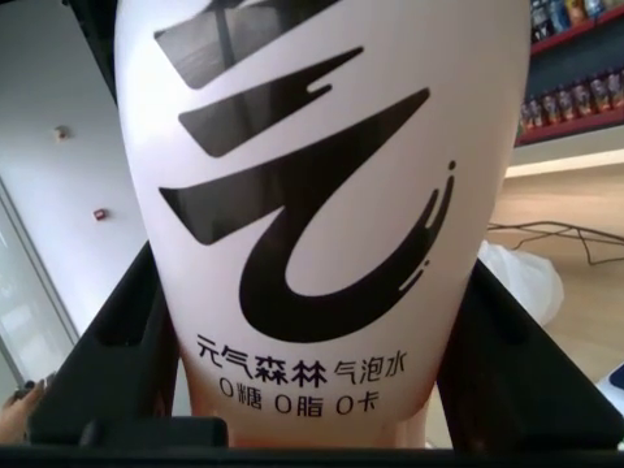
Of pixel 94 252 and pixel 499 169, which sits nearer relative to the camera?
pixel 499 169

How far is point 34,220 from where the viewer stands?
319.1 cm

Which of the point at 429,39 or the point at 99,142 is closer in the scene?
the point at 429,39

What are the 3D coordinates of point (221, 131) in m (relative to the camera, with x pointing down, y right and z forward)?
(-0.014, -0.012, 0.056)

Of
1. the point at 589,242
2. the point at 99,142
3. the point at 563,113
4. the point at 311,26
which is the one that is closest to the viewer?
the point at 311,26

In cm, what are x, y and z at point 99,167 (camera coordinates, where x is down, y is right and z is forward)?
(-54.4, -172.8, 330.5)

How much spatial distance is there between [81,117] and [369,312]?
12.353 feet

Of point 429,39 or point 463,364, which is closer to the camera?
point 429,39

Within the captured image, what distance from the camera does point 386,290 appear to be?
0.069 metres

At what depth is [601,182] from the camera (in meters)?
0.743

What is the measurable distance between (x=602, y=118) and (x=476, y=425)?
2.352 metres

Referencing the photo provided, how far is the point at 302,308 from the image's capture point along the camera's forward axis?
2.69 inches

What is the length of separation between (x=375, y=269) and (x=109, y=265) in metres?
3.788

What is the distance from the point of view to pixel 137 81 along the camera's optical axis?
0.191 feet

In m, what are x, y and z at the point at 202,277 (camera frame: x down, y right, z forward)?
(0.007, -0.018, 0.069)

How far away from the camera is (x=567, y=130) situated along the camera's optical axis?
215.2 centimetres

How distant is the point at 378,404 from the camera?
83mm

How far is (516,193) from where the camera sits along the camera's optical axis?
90.5 centimetres

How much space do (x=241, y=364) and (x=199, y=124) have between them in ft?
0.141

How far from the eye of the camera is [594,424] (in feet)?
0.229

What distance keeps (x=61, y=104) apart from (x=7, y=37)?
598 millimetres

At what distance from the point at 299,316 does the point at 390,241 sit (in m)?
0.019

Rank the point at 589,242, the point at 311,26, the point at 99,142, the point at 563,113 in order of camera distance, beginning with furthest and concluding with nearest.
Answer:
the point at 99,142 > the point at 563,113 > the point at 589,242 > the point at 311,26
